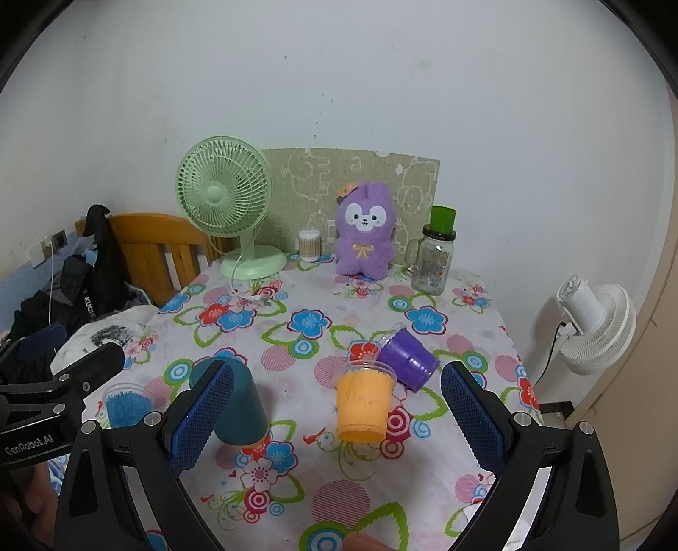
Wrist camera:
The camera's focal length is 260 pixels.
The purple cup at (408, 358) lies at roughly 31.4 centimeters from the camera.
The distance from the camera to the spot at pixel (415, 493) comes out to 20.2 centimeters.
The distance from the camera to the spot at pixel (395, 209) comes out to 60.8 centimeters.
